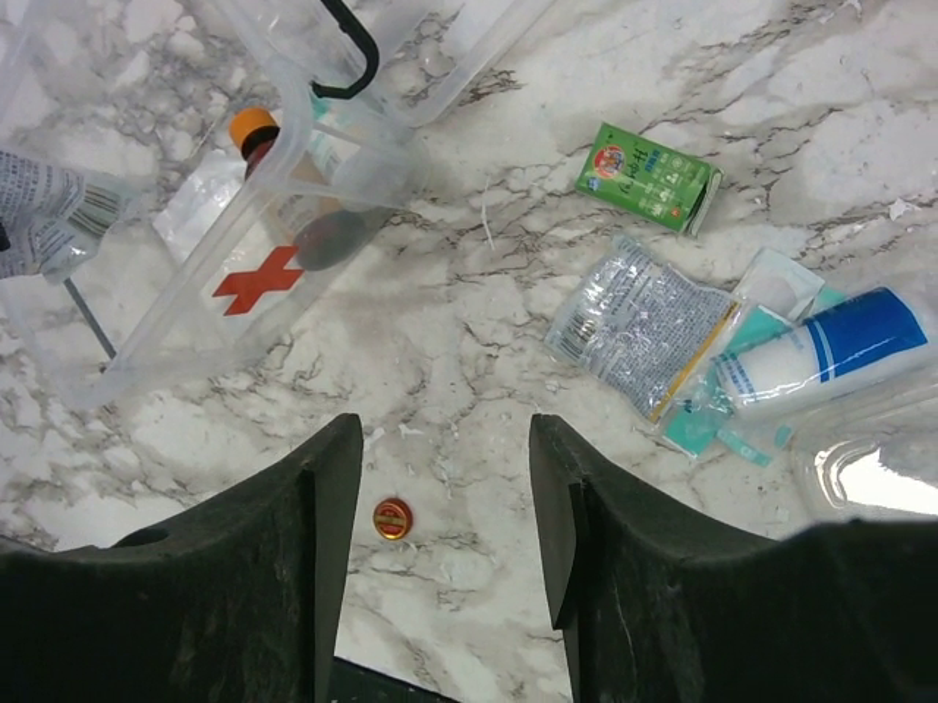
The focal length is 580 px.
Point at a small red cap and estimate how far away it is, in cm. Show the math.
Location: (390, 517)
Edge pixels: (392, 498), (392, 539)
Apparent size = 539 − 498 = 41 px
True size ≈ 2.6 cm
Distance = focal length × true size / apparent size = 580 × 2.6 / 41 = 36.8 cm
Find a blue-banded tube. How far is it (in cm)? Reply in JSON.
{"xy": [821, 352], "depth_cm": 23.3}
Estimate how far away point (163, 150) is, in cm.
41.8
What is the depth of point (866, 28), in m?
0.245
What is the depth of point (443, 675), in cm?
37.3
